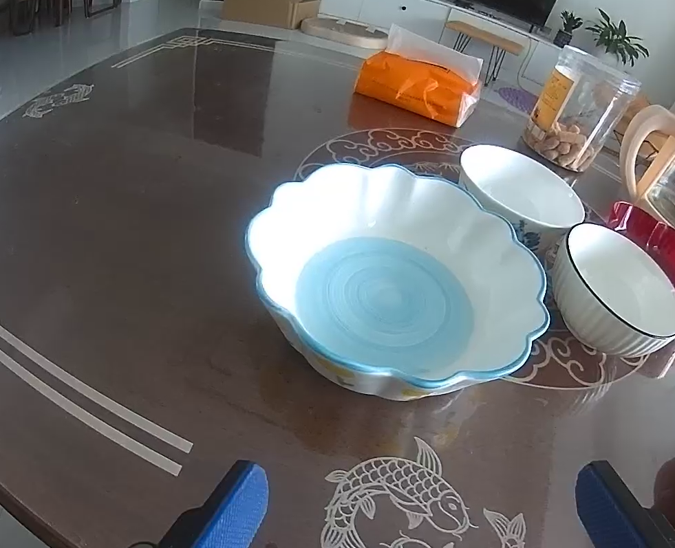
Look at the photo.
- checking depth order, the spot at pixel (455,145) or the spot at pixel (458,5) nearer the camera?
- the spot at pixel (455,145)
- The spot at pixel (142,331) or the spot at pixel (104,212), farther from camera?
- the spot at pixel (104,212)
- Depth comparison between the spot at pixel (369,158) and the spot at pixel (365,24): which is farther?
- the spot at pixel (365,24)
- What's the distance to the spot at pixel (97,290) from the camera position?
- 25.3cm
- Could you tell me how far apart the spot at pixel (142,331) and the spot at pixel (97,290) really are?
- 5.3cm
